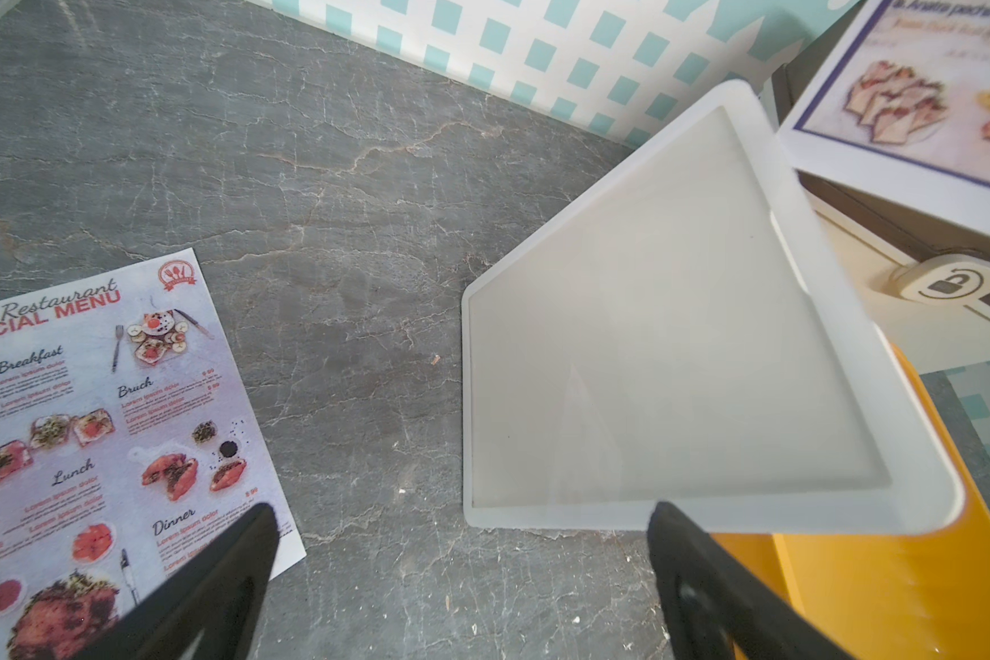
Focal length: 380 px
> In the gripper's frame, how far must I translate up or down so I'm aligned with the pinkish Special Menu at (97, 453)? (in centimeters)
It's 7.4 cm down in the gripper's frame.
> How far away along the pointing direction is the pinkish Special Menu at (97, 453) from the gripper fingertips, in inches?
Around 3.7 in forward.
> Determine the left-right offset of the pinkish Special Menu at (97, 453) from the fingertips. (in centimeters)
Looks like 20.1 cm left.
